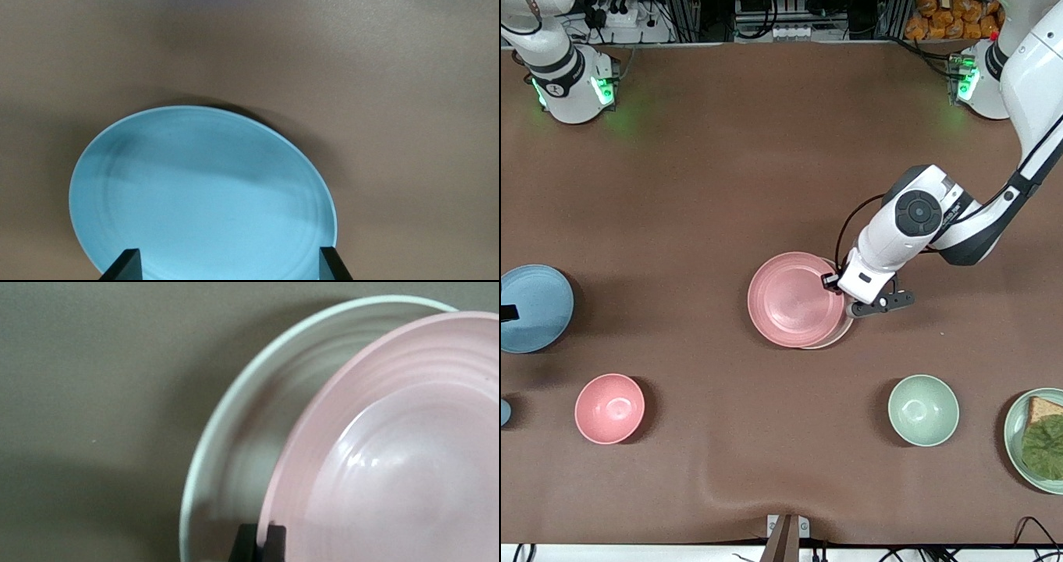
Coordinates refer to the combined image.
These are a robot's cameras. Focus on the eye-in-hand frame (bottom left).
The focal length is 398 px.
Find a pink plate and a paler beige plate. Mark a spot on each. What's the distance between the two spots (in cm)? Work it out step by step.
Pink plate: at (447, 490), depth ≈ 20.1 cm
Paler beige plate: at (248, 428), depth ≈ 19.5 cm
Offset across the image ≈ 10.5 cm
Depth offset = 20.1 - 19.5 = 0.6 cm
Distance = sqrt(offset across the image^2 + depth offset^2) = sqrt(10.5^2 + 0.6^2) = 10.5 cm
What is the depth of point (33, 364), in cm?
16.9
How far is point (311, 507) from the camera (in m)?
0.18
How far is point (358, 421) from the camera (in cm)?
18.1
